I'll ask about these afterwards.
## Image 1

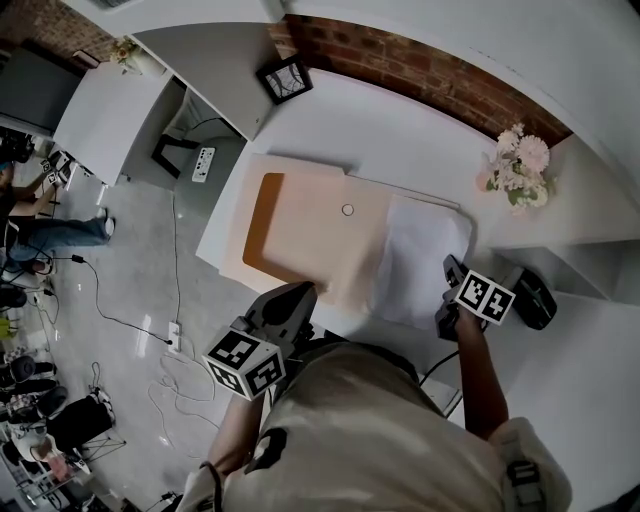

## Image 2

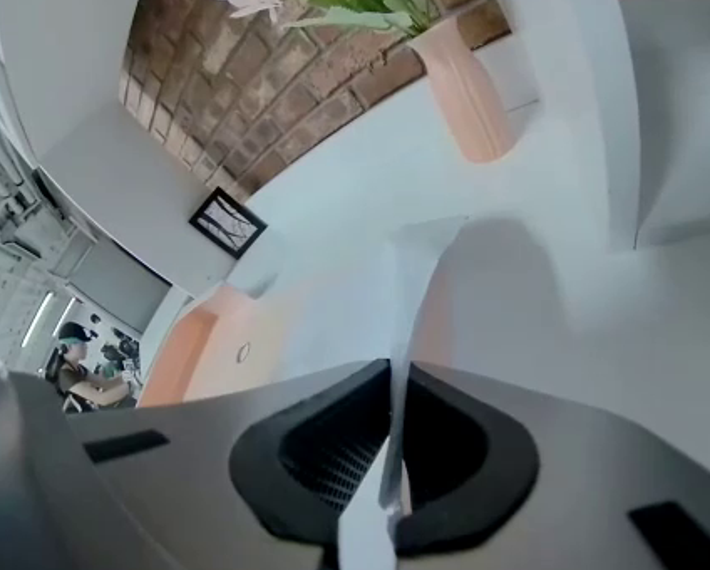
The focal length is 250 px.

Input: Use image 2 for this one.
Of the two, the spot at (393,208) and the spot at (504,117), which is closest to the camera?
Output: Pretty sure it's the spot at (504,117).
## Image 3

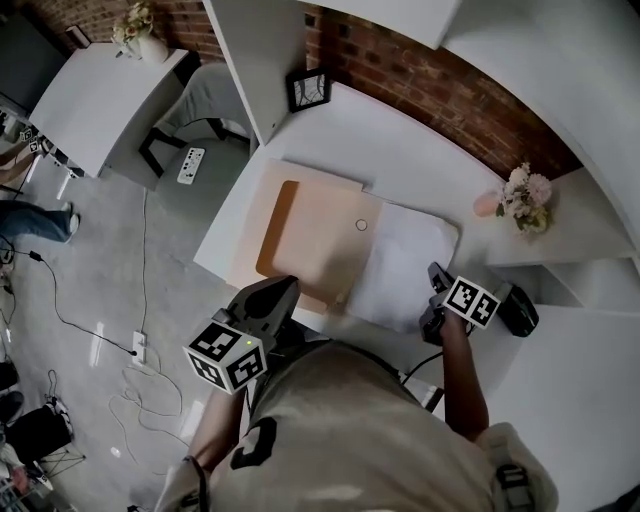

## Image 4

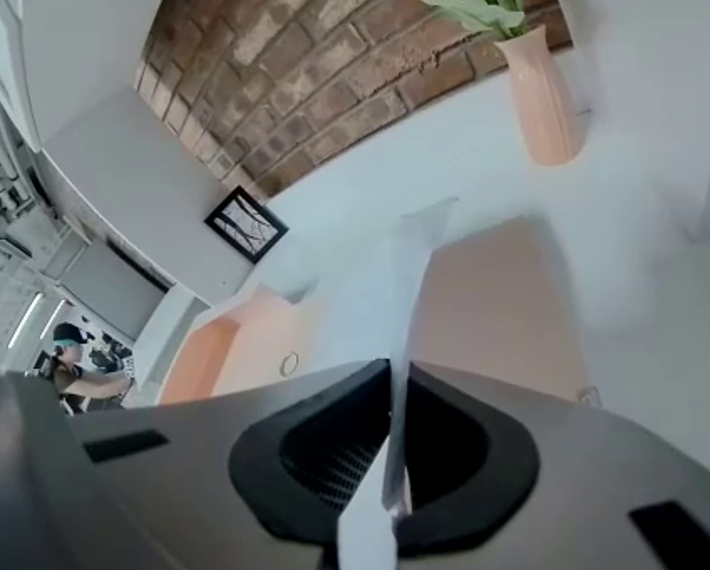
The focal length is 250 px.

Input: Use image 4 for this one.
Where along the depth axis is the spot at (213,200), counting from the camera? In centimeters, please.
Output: I'd estimate 53.8 cm.
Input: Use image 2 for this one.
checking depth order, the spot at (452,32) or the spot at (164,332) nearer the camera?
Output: The nearer one is the spot at (452,32).
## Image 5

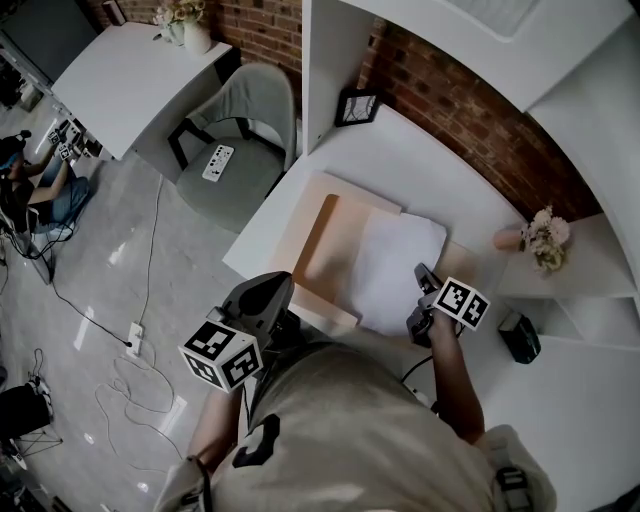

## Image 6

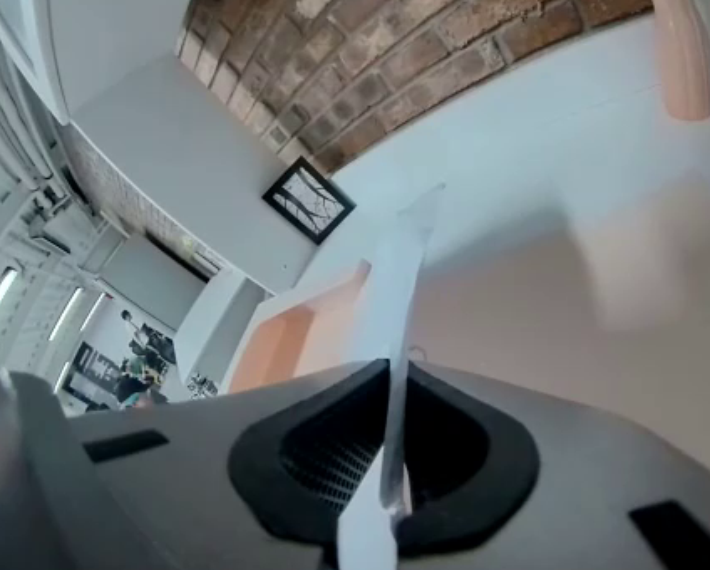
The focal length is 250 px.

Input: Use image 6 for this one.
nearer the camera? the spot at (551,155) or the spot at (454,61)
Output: The closer one is the spot at (551,155).
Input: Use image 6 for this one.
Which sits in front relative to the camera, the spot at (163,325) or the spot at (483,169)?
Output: It's the spot at (483,169).
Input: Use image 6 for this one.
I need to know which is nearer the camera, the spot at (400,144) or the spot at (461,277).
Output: The spot at (461,277) is closer to the camera.
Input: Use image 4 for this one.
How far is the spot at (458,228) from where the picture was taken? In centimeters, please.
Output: 23.2 cm or so.
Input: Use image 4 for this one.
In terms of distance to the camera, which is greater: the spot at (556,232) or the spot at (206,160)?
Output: I think the spot at (206,160).
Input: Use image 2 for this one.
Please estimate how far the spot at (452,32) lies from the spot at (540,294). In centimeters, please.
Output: That's roughly 20.0 cm.
